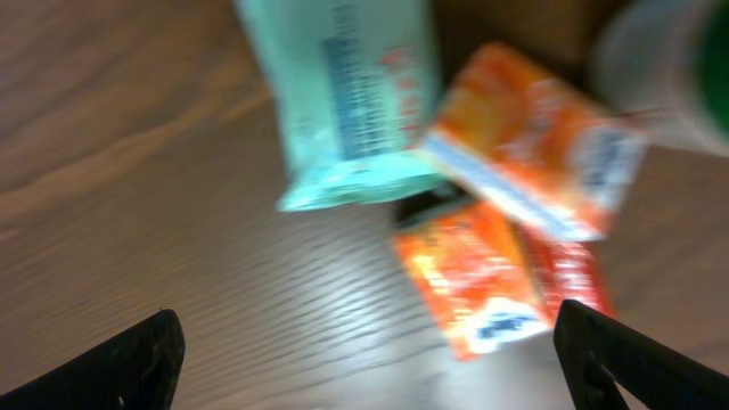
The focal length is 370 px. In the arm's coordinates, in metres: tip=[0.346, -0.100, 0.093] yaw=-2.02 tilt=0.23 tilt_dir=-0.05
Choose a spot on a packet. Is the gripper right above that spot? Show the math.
Packet: pixel (494, 277)
Spot straight below the gripper: (379, 226)
Gap right in the picture ~ 0.054 m
Gap up in the picture ~ -0.014 m
Picture right, in the arm's axes = (cos(yaw), sin(yaw)) = (cos(-2.02), sin(-2.02)) = (-0.434, -0.901)
Picture up, in the arm's axes = (-sin(yaw), cos(yaw)) = (0.901, -0.434)
Move = gap right * picture right + gap up * picture up = 0.054 * (-0.434, -0.901) + (-0.014) * (0.901, -0.434) = (-0.036, -0.043) m
Target = tip + move = (0.346, -0.100) + (-0.036, -0.043) = (0.310, -0.143) m
Distance to move = sqrt((-0.036)**2 + (-0.043)**2) = 0.056 m
Lined up (within 0.02 m)? 0.056 >= 0.02, so no
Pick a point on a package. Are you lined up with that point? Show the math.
Package: pixel (345, 51)
Spot straight below the gripper: (379, 226)
Gap right in the picture ~ -0.013 m
Gap up in the picture ~ 0.082 m
Picture right, in the arm's axes = (cos(yaw), sin(yaw)) = (cos(-2.02), sin(-2.02)) = (-0.434, -0.901)
Picture up, in the arm's axes = (-sin(yaw), cos(yaw)) = (0.901, -0.434)
Move = gap right * picture right + gap up * picture up = -0.013 * (-0.434, -0.901) + 0.082 * (0.901, -0.434) = (0.080, -0.024) m
Target = tip + move = (0.346, -0.100) + (0.080, -0.024) = (0.426, -0.124) m
Distance to move = sqrt(0.080**2 + (-0.024)**2) = 0.084 m
Lined up (within 0.02 m)? 0.084 >= 0.02, so no
